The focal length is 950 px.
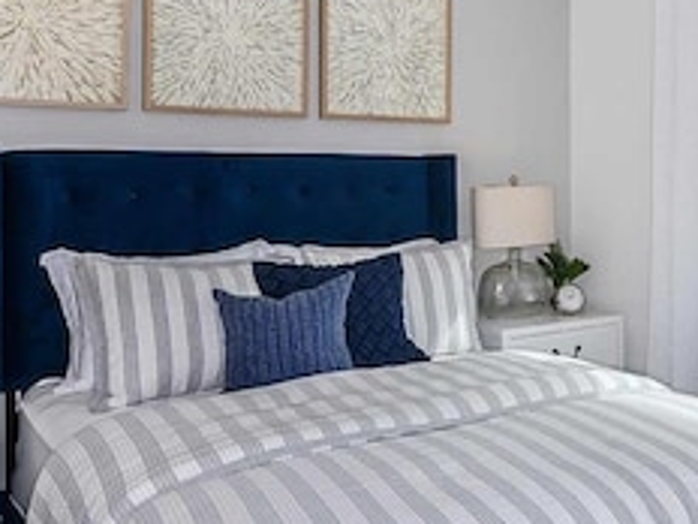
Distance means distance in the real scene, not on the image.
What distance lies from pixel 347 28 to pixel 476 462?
2215 millimetres

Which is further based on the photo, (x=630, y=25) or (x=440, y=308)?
(x=630, y=25)

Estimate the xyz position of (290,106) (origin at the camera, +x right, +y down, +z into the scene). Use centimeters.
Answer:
(-21, -60, 372)

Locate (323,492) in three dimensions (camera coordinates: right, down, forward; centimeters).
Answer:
(-3, 44, 194)

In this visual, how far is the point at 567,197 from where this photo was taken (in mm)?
4392

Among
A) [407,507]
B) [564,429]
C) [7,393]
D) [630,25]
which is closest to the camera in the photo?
[407,507]

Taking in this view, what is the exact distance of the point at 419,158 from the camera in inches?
154

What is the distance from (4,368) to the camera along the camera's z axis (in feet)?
10.6

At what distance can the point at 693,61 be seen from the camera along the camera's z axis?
3.45 meters

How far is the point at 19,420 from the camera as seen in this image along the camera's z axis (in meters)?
3.18

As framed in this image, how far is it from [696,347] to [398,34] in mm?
1744

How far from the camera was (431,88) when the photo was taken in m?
3.98

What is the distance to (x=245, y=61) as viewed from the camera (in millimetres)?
3622

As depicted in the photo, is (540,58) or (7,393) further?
(540,58)

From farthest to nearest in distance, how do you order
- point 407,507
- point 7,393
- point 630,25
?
point 630,25, point 7,393, point 407,507

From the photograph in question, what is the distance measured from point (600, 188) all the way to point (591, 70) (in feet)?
1.80

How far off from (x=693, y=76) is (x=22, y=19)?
92.5 inches

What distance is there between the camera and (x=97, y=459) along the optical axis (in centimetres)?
232

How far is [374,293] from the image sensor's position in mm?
3093

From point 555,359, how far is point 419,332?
50 cm

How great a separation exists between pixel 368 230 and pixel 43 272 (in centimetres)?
115

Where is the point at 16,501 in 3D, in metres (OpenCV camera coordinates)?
(-0.91, 0.67, 3.08)

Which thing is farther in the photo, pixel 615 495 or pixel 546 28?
pixel 546 28
